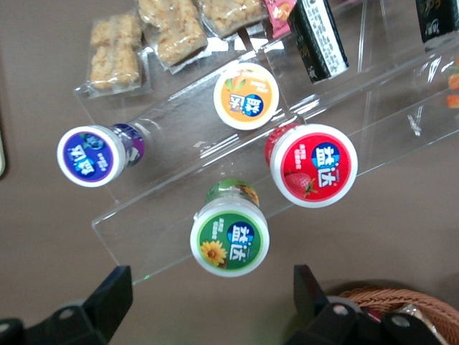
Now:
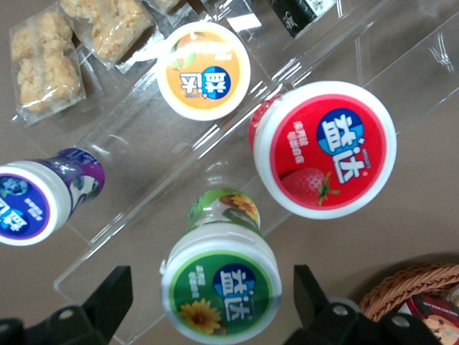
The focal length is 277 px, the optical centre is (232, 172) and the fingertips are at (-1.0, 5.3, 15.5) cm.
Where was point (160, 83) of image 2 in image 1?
[215, 96]
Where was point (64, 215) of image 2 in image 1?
[119, 172]
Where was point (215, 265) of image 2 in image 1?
[232, 220]
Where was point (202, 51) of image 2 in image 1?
[249, 82]
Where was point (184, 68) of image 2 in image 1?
[234, 91]
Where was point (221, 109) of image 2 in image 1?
[251, 124]
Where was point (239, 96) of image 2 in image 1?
[266, 118]
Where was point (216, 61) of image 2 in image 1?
[257, 91]
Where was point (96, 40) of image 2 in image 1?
[161, 46]
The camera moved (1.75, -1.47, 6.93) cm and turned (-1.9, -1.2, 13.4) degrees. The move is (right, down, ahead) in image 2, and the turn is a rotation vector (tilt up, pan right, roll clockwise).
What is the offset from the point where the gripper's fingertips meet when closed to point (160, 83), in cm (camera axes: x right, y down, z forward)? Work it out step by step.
Same point in image 1: (215, 96)
Lens distortion: small
Without the rotation = (215, 96) rotated by (1.9, 1.2, -13.4) degrees = (202, 92)
Disparity in x = 202 - 160 = 42 px
Pixels from centre = 202 - 232 = -30 px
Depth = (focal length * move right - pixels from centre * move ahead) / disparity = (277 * 1.75 - (-30) * 6.93) / 42 = (484.75 - (-207.9)) / 42 = 692.65 / 42 = 16.5 cm
Right of the camera = (x - centre x) * depth / focal length = (160 - 232) * 16.5 / 277 = -4.3 cm
Down from the camera = (y - centre y) * depth / focal length = (83 - 172) * 16.5 / 277 = -5.3 cm
Offset = (right, down, depth) - fingertips = (-4.3, -5.3, 16.5) - (-1.0, 5.3, 15.5) = (-3.3, -10.6, 1.0) cm
Would closing now pinch that exact spot? no
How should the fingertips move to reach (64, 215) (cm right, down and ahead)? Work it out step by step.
Same point in image 1: (119, 172)
Lens distortion: small
Without the rotation = (119, 172) rotated by (1.9, 1.2, -13.4) degrees = (128, 188)
Disparity in x = 128 - 64 = 64 px
Pixels from centre = 128 - 232 = -104 px
Depth = (focal length * move right - pixels from centre * move ahead) / disparity = (277 * 1.75 - (-104) * 6.93) / 64 = (484.75 - (-720.72)) / 64 = 1205.47 / 64 = 18.8 cm
Right of the camera = (x - centre x) * depth / focal length = (64 - 232) * 18.8 / 277 = -11.4 cm
Down from the camera = (y - centre y) * depth / focal length = (215 - 172) * 18.8 / 277 = 2.9 cm
Offset = (right, down, depth) - fingertips = (-11.4, 2.9, 18.8) - (-1.0, 5.3, 15.5) = (-10.4, -2.4, 3.3) cm
Would closing now pinch that exact spot? no
